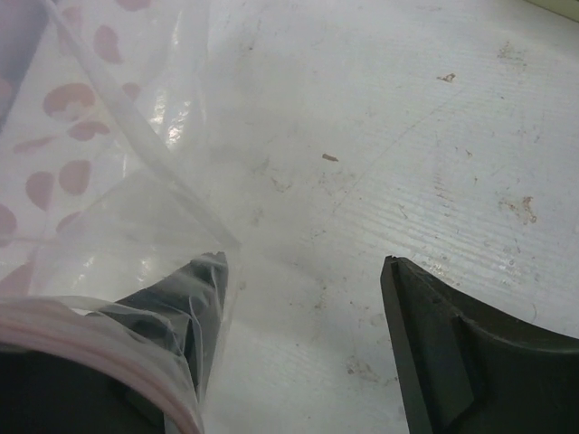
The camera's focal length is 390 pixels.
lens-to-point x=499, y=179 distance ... 22.4 centimeters
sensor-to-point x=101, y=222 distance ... 33.8 centimeters
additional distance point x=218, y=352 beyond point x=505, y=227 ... 6.4 centimeters
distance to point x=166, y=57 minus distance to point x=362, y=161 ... 8.7 centimeters
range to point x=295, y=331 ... 26.1 centimeters
